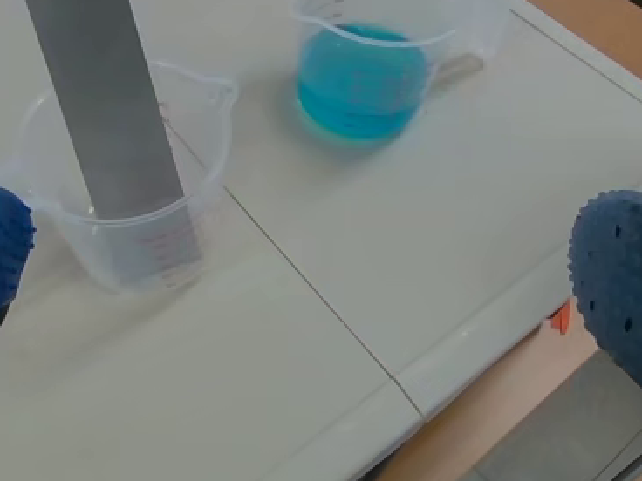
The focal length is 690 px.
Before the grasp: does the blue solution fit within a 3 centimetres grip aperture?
no
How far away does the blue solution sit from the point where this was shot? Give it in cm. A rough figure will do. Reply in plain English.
Approximately 37 centimetres.
